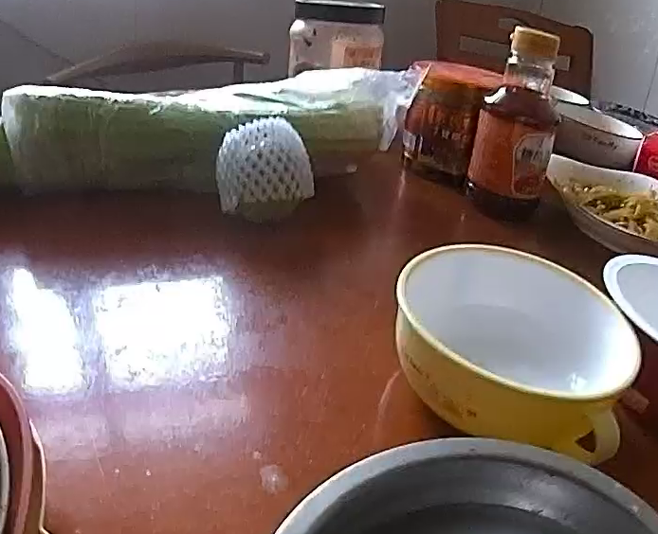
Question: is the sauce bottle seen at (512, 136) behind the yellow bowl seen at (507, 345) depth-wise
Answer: yes

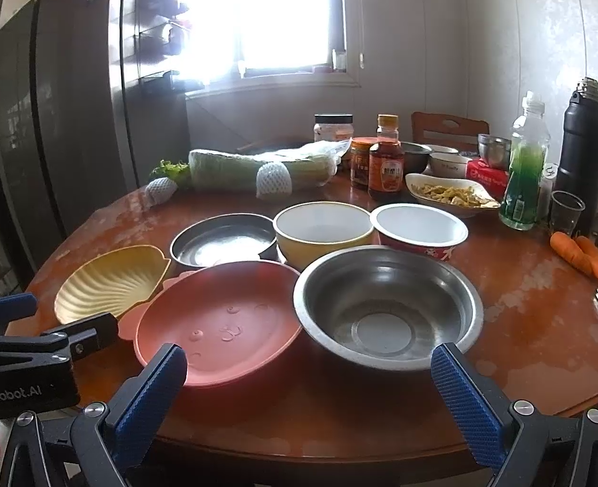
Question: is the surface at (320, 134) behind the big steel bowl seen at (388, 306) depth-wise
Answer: yes

